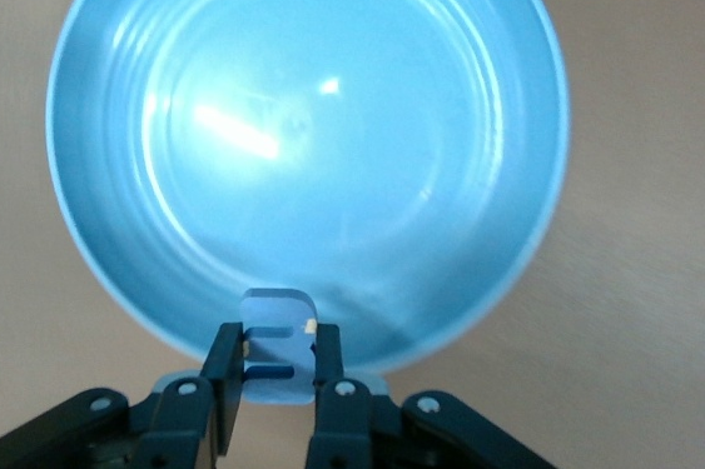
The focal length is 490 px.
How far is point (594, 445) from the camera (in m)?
0.21
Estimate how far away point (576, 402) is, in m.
0.21
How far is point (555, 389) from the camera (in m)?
0.21
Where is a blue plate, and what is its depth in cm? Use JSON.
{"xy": [308, 99], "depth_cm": 20.6}
